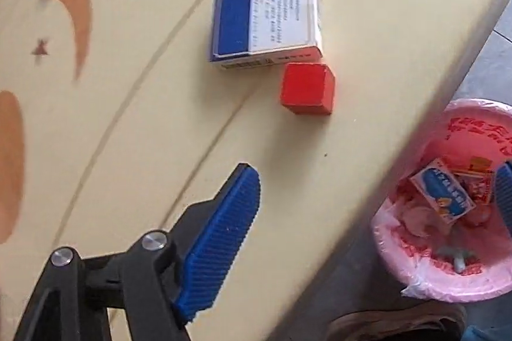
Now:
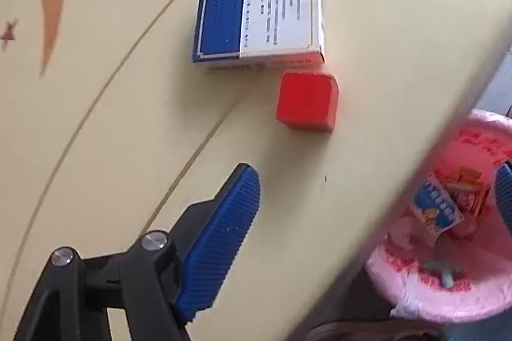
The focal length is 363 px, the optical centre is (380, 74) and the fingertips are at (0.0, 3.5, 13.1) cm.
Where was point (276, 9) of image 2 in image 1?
[278, 13]
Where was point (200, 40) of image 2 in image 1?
[216, 43]
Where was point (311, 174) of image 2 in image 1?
[312, 153]
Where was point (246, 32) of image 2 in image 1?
[254, 34]
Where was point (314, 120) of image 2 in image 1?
[312, 104]
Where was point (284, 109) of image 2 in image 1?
[287, 96]
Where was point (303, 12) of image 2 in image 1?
[302, 14]
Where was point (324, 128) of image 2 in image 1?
[322, 111]
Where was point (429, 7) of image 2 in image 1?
[413, 3]
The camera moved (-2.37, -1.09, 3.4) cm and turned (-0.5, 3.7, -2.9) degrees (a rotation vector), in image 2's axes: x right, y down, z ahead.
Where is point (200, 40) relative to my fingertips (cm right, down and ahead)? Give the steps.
In image 1: (216, 43)
Lens distortion: too large to triangulate
Depth by eye ~ 21.3 cm
Right of the camera ~ -11.6 cm
Down from the camera ~ -2.2 cm
Offset = (right, down, depth) - fingertips = (-11.6, -2.2, 21.3) - (0.0, 3.5, 13.1) = (-11.6, -5.7, 8.2) cm
Between the fingers? no
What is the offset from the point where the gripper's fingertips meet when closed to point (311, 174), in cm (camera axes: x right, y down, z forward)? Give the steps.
In image 1: (312, 153)
Lens distortion: too large to triangulate
Depth by eye ~ 21.2 cm
Right of the camera ~ -4.2 cm
Down from the camera ~ 6.1 cm
Offset = (right, down, depth) - fingertips = (-4.2, 6.1, 21.2) - (0.0, 3.5, 13.1) = (-4.2, 2.6, 8.1) cm
Between the fingers? no
